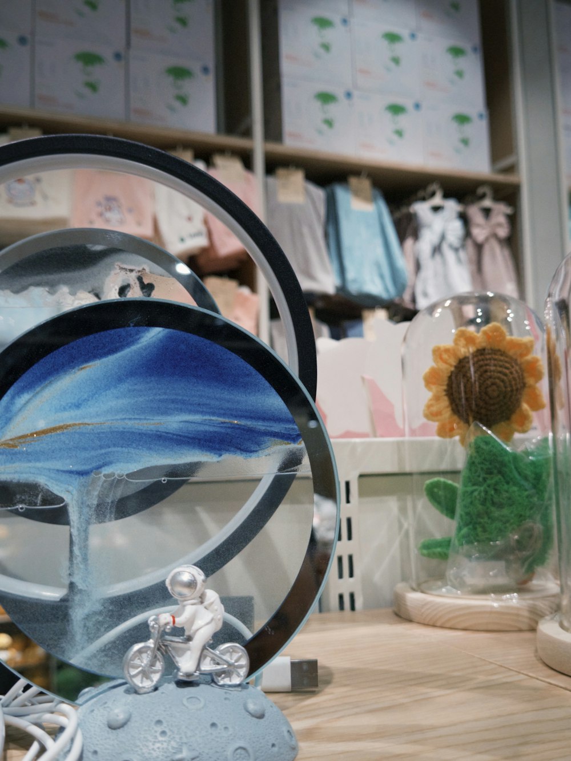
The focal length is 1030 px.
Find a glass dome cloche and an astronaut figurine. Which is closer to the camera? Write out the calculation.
Glass dome cloche: pixel (479, 466), depth ≈ 60.0 cm
Astronaut figurine: pixel (192, 617), depth ≈ 46.6 cm
Compare the depths: 46.6 < 60.0
Answer: astronaut figurine
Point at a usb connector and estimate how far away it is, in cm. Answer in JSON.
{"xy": [290, 675], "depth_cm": 52.1}
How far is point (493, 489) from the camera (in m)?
0.60
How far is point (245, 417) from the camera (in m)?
0.49
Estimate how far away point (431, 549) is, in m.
0.62
